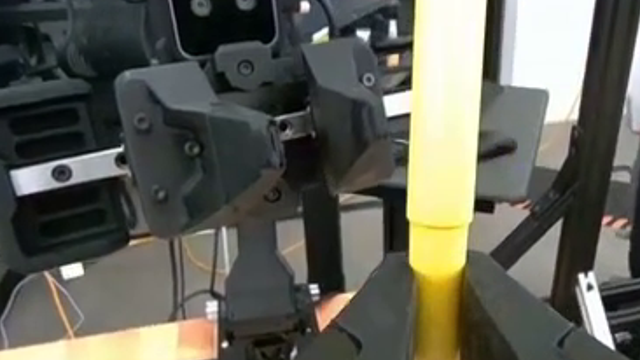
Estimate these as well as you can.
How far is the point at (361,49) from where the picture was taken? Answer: About 24.4 centimeters.
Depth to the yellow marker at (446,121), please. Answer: About 9.2 centimeters.
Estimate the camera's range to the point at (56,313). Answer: About 209.8 centimeters.
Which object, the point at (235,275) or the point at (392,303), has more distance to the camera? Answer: The point at (235,275).
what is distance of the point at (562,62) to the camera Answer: About 304.7 centimeters.
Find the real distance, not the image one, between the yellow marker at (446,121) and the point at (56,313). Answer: About 226.7 centimeters.
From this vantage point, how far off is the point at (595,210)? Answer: About 59.1 centimeters.
